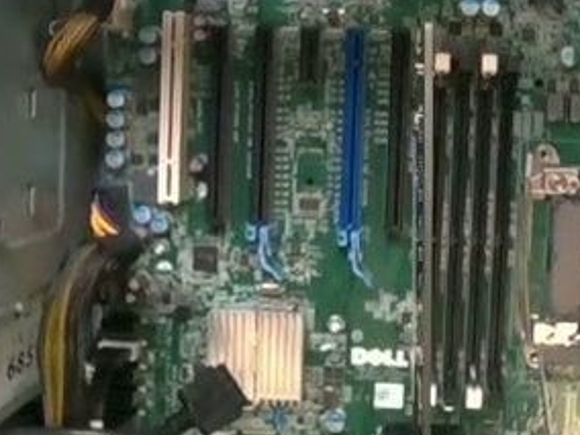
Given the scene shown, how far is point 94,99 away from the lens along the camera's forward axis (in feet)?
1.221

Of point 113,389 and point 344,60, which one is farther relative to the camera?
point 113,389

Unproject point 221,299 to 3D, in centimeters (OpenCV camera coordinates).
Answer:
(-3.1, 3.8, 38.7)

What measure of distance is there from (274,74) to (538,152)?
12.6 centimetres

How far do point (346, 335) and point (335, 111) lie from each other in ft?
0.345

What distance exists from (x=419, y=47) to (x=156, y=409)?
0.211 metres

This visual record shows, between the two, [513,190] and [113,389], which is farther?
[113,389]

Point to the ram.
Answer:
[425,242]

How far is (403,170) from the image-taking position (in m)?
0.363

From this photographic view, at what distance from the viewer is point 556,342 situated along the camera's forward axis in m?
0.364

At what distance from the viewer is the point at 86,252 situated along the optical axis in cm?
31.2

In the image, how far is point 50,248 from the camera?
1.152 feet

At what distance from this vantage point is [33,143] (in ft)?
1.076

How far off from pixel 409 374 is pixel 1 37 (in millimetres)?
228

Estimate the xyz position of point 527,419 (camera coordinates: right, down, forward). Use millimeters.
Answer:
(111, 94, 375)

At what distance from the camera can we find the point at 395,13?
0.359 meters

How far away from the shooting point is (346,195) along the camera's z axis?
36.3 cm
